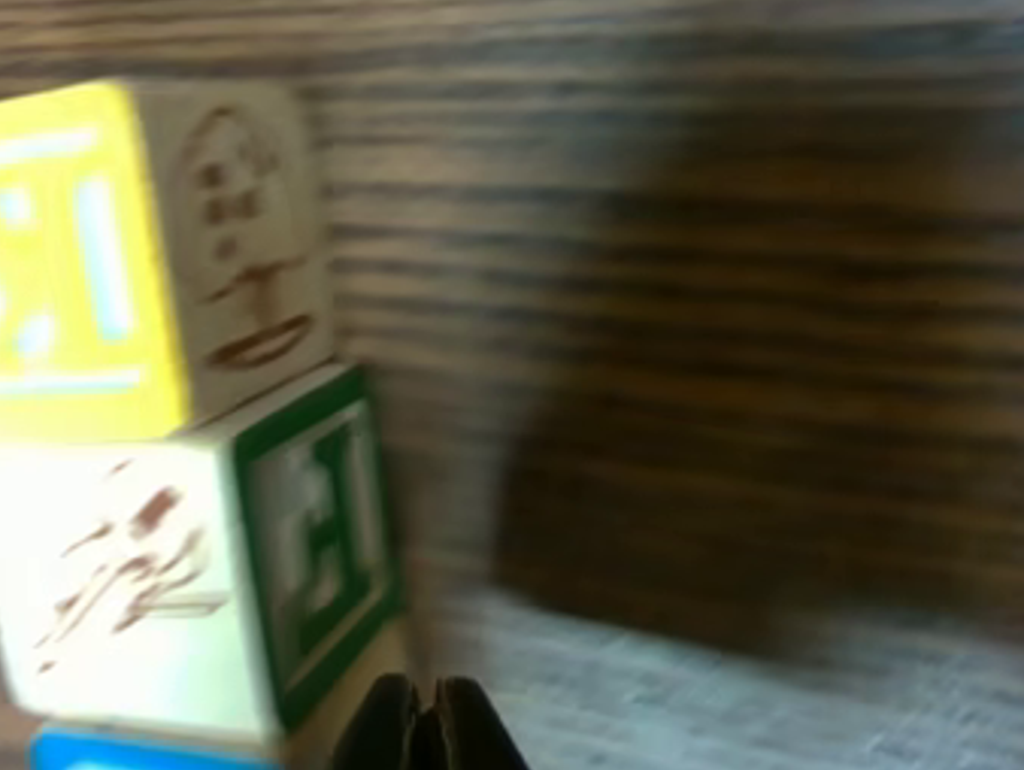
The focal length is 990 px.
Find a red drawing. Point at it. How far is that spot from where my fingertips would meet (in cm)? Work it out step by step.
Where the fingertips would meet: at (419, 733), depth: about 9.5 cm
Red drawing: at (231, 174), depth: about 9.1 cm
Ahead = object depth - fingertip depth = 9.1 - 9.5 = -0.4 cm
Right of the fingertips: about -1.7 cm
Down from the fingertips: about -5.3 cm
Distance = sqrt(ahead^2 + right^2 + down^2) = sqrt((-0.4)^2 + (-1.7)^2 + (-5.3)^2) = 5.6 cm
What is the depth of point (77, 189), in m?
0.08
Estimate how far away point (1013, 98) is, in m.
0.08
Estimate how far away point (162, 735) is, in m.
0.09
